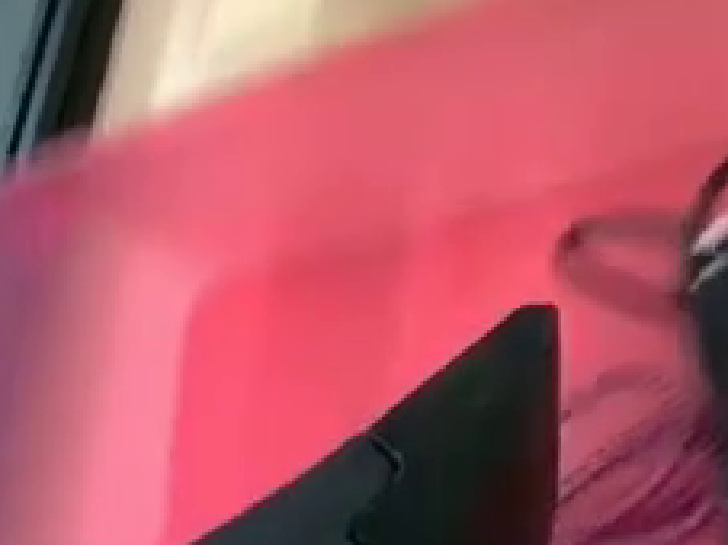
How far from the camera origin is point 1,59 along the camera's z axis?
7.098 ft

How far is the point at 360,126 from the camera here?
10.04 inches

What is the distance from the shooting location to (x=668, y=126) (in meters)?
0.235

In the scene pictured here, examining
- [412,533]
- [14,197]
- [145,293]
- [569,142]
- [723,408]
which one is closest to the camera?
[412,533]

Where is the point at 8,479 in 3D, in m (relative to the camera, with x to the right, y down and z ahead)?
(-0.086, 0.051, 0.290)

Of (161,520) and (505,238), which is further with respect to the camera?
(161,520)

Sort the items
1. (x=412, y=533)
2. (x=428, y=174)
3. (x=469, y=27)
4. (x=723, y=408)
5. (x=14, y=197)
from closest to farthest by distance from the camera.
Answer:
(x=412, y=533) < (x=723, y=408) < (x=469, y=27) < (x=428, y=174) < (x=14, y=197)

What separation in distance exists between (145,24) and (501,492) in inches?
14.15

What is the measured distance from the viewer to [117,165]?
0.282 metres

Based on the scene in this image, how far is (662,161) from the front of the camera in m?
0.241

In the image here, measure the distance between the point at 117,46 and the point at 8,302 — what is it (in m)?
0.145

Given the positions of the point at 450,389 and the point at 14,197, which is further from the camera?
the point at 14,197

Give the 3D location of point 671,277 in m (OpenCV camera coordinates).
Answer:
(0.070, 0.002, 0.230)

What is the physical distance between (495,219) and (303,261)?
0.214 ft

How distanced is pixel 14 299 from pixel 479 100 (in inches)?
5.41

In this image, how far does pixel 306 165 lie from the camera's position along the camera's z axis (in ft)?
0.894

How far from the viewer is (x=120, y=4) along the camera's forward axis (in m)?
0.416

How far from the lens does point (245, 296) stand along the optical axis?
1.048ft

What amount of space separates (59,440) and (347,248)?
89 mm

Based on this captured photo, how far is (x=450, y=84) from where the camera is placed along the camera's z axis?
0.774ft

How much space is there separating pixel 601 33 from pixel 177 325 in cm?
16.7

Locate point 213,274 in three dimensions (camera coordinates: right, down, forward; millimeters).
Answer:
(-42, 0, 325)
